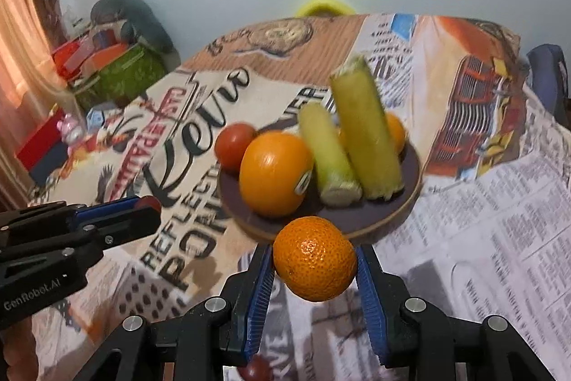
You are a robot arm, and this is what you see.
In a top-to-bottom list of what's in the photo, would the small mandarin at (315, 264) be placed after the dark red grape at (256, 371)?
no

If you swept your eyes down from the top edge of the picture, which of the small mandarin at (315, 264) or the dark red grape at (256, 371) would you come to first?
the small mandarin

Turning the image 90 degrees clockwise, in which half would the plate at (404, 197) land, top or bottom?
bottom

